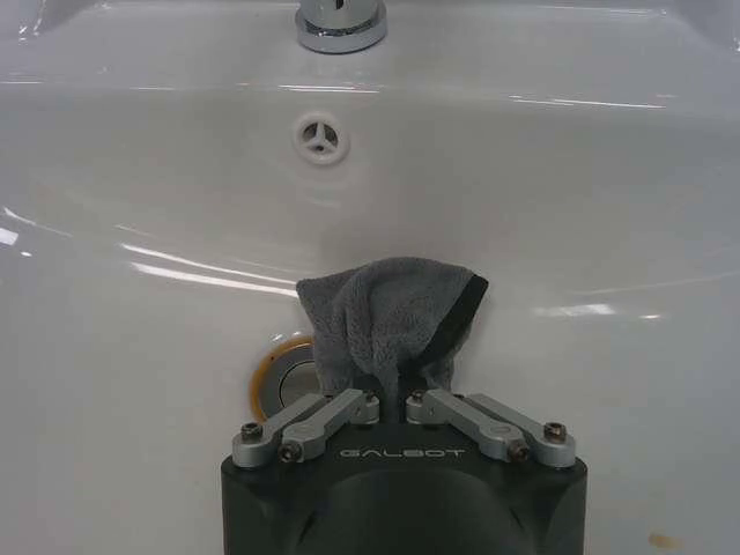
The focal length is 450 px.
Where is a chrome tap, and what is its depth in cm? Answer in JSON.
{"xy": [341, 22], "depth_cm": 22.4}
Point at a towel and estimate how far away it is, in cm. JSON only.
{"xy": [391, 324], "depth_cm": 18.7}
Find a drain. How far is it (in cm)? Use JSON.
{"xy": [279, 378], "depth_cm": 25.6}
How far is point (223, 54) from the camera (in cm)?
23.9
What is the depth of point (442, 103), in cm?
20.8
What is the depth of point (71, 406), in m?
0.25
